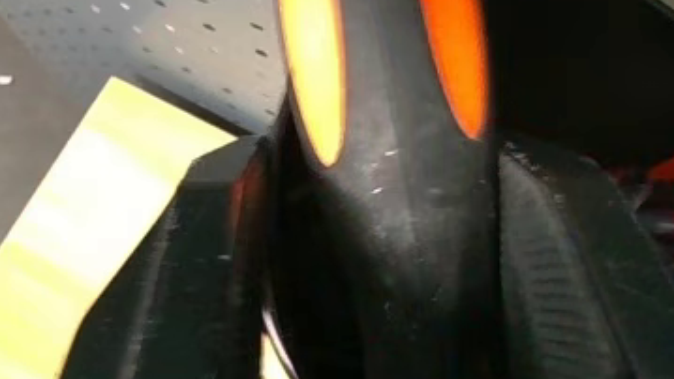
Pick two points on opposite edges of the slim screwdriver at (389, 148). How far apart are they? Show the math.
Physical size ≈ 2.3 cm
Edge pixels: (309, 159), (491, 136)
Size in pixels = √((491 − 309)² + (159 − 136)²) = 183 px
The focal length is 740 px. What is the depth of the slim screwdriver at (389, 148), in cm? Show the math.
Depth = focal length × physical size ÷ size in pixels = 740 × 2.3 ÷ 183 = 9.3 cm
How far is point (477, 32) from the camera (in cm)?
9.6
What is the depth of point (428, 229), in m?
0.087
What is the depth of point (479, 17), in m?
0.098
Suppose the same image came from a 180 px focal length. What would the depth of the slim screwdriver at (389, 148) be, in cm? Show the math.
Depth = focal length × physical size ÷ size in pixels = 180 × 2.3 ÷ 183 = 2.3 cm
